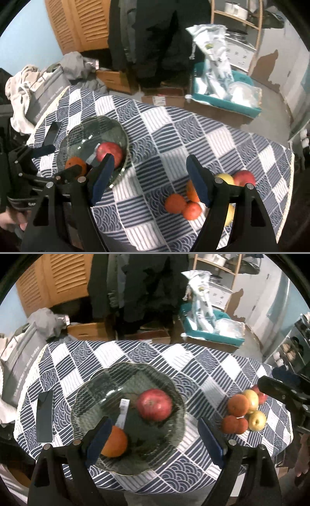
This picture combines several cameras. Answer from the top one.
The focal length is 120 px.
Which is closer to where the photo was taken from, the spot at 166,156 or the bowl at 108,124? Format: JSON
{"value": "spot at 166,156"}
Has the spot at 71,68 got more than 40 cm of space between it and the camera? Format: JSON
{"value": true}
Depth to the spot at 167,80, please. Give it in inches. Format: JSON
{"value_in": 33.1}
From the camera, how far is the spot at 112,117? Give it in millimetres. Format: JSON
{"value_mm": 397}
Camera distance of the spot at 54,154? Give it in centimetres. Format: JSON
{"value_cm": 33.2}
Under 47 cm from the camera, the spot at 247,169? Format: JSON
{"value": true}
